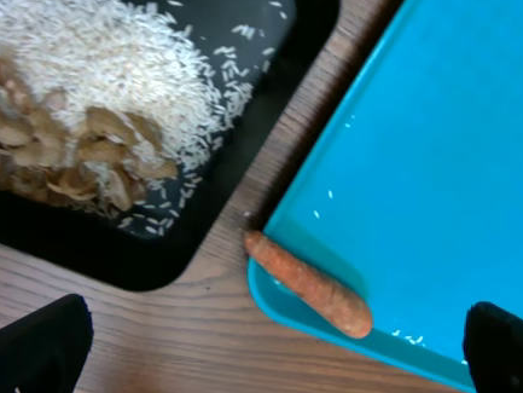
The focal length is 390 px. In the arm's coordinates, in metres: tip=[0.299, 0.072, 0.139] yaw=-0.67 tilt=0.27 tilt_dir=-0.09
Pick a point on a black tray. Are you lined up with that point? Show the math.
Black tray: at (137, 261)
Going straight down, the gripper lands at: (224, 170)
Error right in the image: about -0.050 m
Error up in the image: about -0.053 m
Image right, in the arm's axes = (cos(yaw), sin(yaw)) = (cos(-0.67), sin(-0.67)) = (0.784, -0.621)
Image up, in the arm's axes = (-sin(yaw), cos(yaw)) = (0.621, 0.784)
Move = error right * image right + error up * image up = -0.050 * (0.784, -0.621) + (-0.053) * (0.621, 0.784) = (-0.072, -0.011) m
Target = tip + move = (0.299, 0.072) + (-0.072, -0.011) = (0.227, 0.061) m
Length of the move = sqrt((-0.072)^2 + (-0.011)^2) = 0.073 m
Lined up (within 0.02 m)? 0.073 >= 0.02, so no
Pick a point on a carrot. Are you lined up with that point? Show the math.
Carrot: at (330, 298)
Going straight down, the gripper lands at: (224, 170)
Error right in the image: about 0.064 m
Error up in the image: about -0.084 m
Image right, in the arm's axes = (cos(yaw), sin(yaw)) = (cos(-0.67), sin(-0.67)) = (0.784, -0.621)
Image up, in the arm's axes = (-sin(yaw), cos(yaw)) = (0.621, 0.784)
Move = error right * image right + error up * image up = 0.064 * (0.784, -0.621) + (-0.084) * (0.621, 0.784) = (-0.002, -0.106) m
Target = tip + move = (0.299, 0.072) + (-0.002, -0.106) = (0.297, -0.034) m
Length of the move = sqrt((-0.002)^2 + (-0.106)^2) = 0.106 m
Lined up (within 0.02 m)? 0.106 >= 0.02, so no
